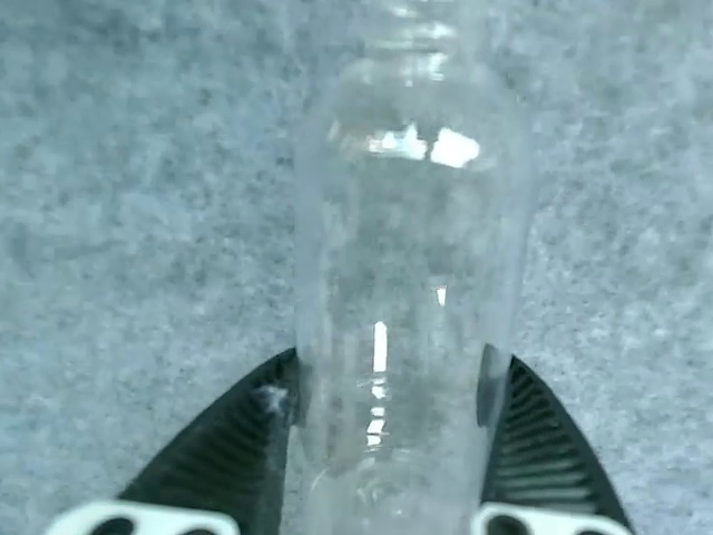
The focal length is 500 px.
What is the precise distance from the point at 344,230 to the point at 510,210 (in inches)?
1.48

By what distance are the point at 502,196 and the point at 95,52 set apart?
0.293 feet

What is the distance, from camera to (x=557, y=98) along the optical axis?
0.337 ft

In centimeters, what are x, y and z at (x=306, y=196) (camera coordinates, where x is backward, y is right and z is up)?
(-11.2, -1.4, 1.6)

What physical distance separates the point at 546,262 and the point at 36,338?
12.9cm

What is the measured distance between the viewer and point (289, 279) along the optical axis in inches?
4.73

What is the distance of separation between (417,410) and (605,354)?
0.163 ft

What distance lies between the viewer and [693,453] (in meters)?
0.138

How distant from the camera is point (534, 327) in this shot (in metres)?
0.124

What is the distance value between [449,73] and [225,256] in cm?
6.4

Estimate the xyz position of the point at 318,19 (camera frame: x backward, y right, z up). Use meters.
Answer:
(-0.098, -0.010, 0.048)

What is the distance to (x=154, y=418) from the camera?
13.9cm

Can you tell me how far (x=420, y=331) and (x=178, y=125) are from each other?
0.228 feet

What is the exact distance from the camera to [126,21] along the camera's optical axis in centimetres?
9.8

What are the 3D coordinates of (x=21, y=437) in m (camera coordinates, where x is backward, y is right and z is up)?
(-0.142, -0.099, -0.048)

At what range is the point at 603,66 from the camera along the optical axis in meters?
0.100

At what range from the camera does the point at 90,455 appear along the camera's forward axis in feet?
0.473

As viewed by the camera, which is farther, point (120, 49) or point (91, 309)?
point (91, 309)

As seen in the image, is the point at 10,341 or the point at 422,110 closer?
the point at 422,110

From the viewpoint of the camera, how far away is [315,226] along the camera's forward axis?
115 millimetres

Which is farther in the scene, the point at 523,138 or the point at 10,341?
the point at 10,341
